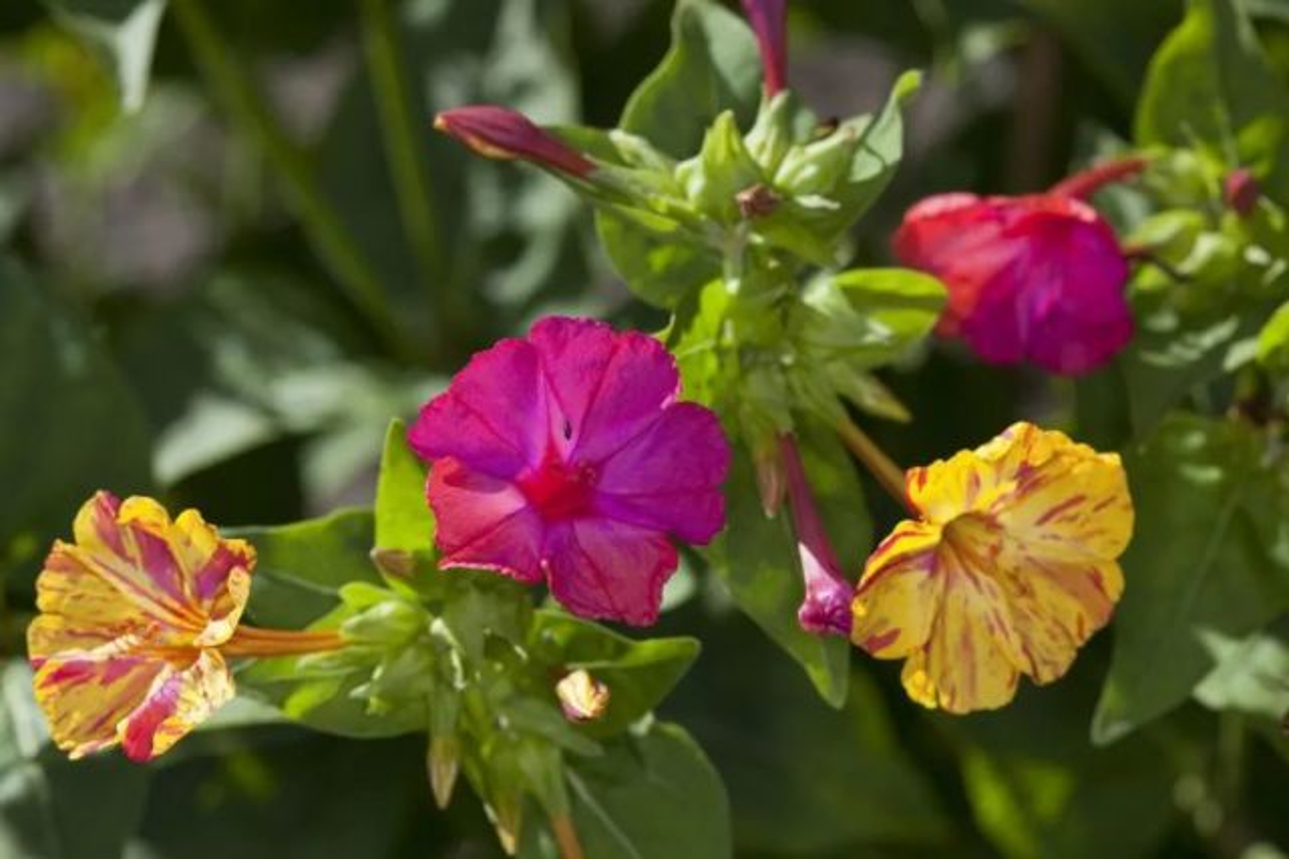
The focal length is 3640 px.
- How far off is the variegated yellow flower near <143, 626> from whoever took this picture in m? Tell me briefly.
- Estimated at 0.358 m.
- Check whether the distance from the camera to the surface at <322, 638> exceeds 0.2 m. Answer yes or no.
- yes
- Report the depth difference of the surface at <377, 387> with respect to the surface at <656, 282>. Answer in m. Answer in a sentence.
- Depth difference is 0.111 m.
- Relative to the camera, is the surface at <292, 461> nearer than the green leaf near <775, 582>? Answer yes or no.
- no
